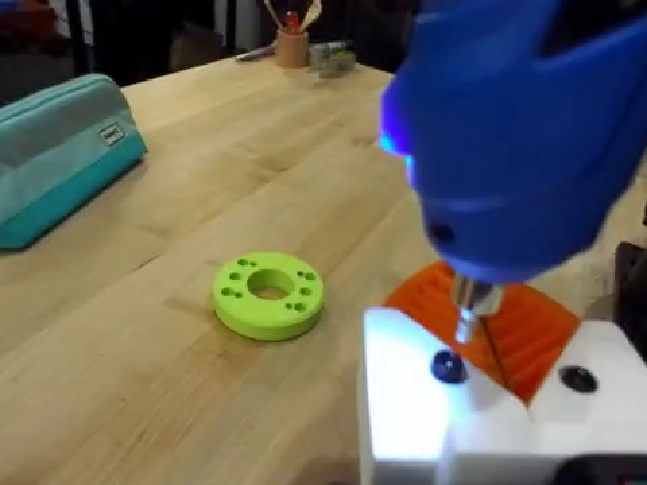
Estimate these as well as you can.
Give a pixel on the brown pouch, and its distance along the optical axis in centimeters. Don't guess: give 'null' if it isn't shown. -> null
